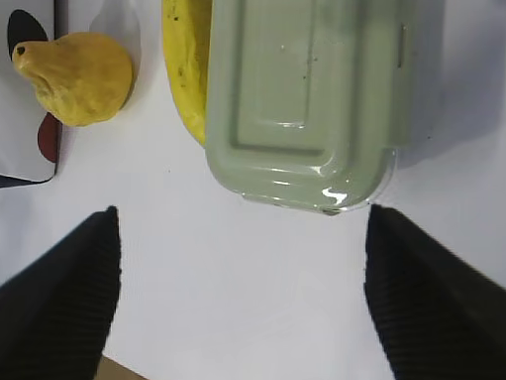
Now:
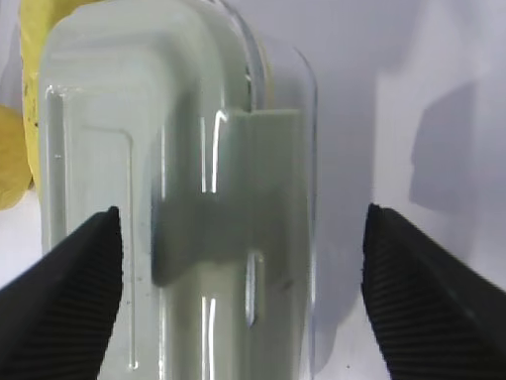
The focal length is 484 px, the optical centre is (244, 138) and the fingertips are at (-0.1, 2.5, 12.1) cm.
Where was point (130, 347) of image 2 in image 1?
[304, 106]
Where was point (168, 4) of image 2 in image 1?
out of view
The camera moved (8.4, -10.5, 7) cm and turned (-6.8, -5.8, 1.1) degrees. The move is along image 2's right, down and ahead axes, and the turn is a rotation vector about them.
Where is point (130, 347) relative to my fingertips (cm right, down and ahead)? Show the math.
In image 1: (304, 106)
Lens distortion: small
With the camera's turn undone = (304, 106) rotated by (6.8, 5.8, -1.1) degrees = (355, 45)
Shift in y = 45 - 347 = -302 px
Pixels from centre = 45 - 138 = -93 px
Depth = (focal length · move down - pixels from centre · move ahead) / shift = (484 · (-10.5) - (-93) · 7) / (-302) = (-5082 - (-651)) / (-302) = -4431 / (-302) = 14.7 cm
Right of the camera = (x - centre x) · depth / focal length = (130 - 244) · 14.7 / 484 = -3.5 cm
Down from the camera = (y - centre y) · depth / focal length = (347 - 138) · 14.7 / 484 = 6.3 cm
From the fingertips = (right, down, depth) - fingertips = (-3.5, 6.3, 14.7) - (-0.1, 2.5, 12.1) = (-3.4, 3.8, 2.6) cm
Between the fingers? no
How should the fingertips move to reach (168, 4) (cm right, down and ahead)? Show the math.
In image 1: out of view, so can't triangulate
Depth ≈ 13.1 cm
Right of the camera = (x - centre x) · depth / focal length = (168 - 244) · 13.1 / 484 = -2.1 cm
Down from the camera = (y - centre y) · depth / focal length = (4 - 138) · 13.1 / 484 = -3.6 cm
From the fingertips = (right, down, depth) - fingertips = (-2.1, -3.6, 13.1) - (-0.1, 2.5, 12.1) = (-2.0, -6.1, 1.0) cm
Between the fingers? no
